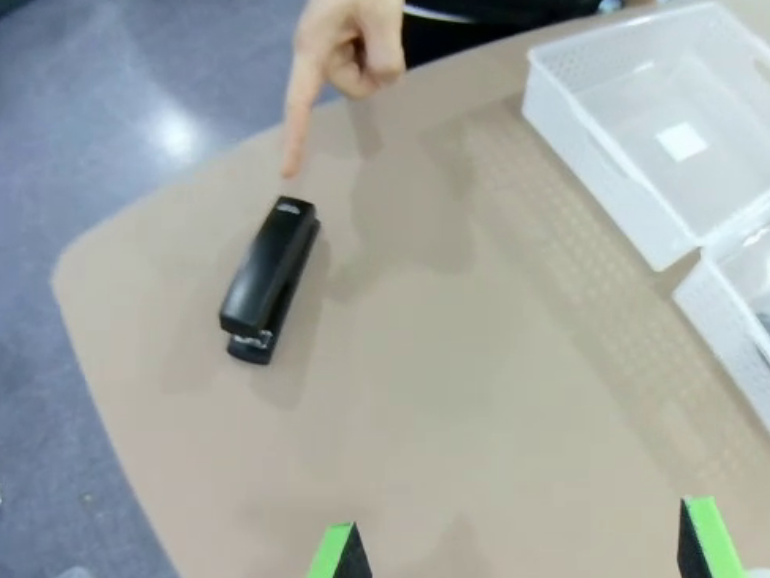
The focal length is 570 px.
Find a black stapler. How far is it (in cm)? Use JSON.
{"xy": [265, 283], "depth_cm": 35.5}
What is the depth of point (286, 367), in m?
0.394
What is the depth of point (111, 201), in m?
1.374
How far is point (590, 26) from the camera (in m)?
0.552
